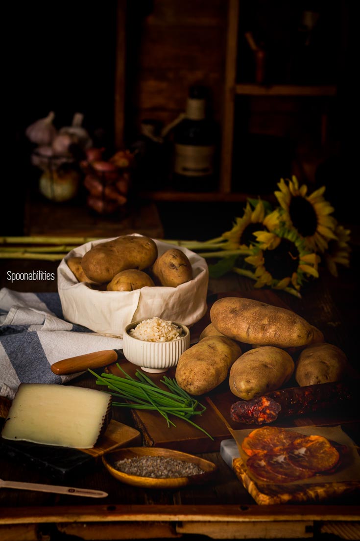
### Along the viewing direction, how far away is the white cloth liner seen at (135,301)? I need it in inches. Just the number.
52.6

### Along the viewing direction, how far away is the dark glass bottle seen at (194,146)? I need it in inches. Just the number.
85.1

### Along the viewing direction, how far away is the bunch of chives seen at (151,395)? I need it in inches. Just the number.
48.6

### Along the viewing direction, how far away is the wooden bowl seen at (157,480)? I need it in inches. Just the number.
42.2

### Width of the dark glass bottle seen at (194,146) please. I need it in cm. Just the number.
9.4

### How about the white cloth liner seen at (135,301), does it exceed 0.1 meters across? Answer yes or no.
yes

